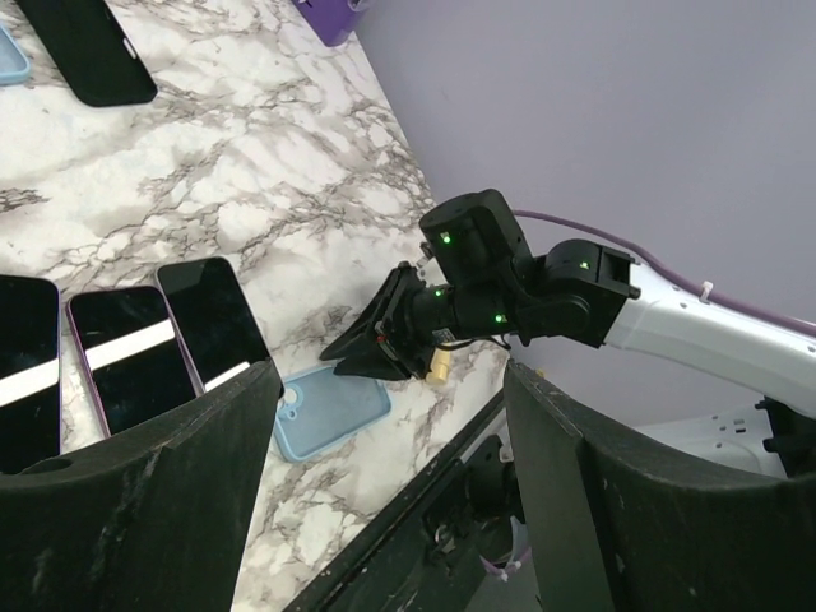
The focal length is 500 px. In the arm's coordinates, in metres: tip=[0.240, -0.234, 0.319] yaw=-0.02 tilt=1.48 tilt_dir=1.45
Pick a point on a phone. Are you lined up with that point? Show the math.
Phone: pixel (131, 356)
Going straight down, the gripper lands at: (72, 509)
Gap right in the picture ~ 0.003 m
Gap up in the picture ~ 0.111 m
Picture right, in the arm's axes = (cos(yaw), sin(yaw)) = (cos(-0.02), sin(-0.02)) = (1.000, -0.020)
Picture up, in the arm's axes = (-sin(yaw), cos(yaw)) = (0.020, 1.000)
Move = gap right * picture right + gap up * picture up = 0.003 * (1.000, -0.020) + 0.111 * (0.020, 1.000) = (0.005, 0.111) m
Target = tip + move = (0.240, -0.234) + (0.005, 0.111) = (0.245, -0.123) m
Distance to move = sqrt(0.005**2 + 0.111**2) = 0.111 m
Lined up (within 0.02 m)? 0.111 >= 0.02, so no
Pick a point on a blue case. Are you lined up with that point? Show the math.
Blue case: pixel (324, 408)
Going straight down, the gripper lands at: (72, 509)
Gap right in the picture ~ 0.195 m
Gap up in the picture ~ 0.126 m
Picture right, in the arm's axes = (cos(yaw), sin(yaw)) = (cos(-0.02), sin(-0.02)) = (1.000, -0.020)
Picture up, in the arm's axes = (-sin(yaw), cos(yaw)) = (0.020, 1.000)
Move = gap right * picture right + gap up * picture up = 0.195 * (1.000, -0.020) + 0.126 * (0.020, 1.000) = (0.198, 0.122) m
Target = tip + move = (0.240, -0.234) + (0.198, 0.122) = (0.438, -0.112) m
Distance to move = sqrt(0.198**2 + 0.122**2) = 0.233 m
Lined up (within 0.02 m)? 0.233 >= 0.02, so no
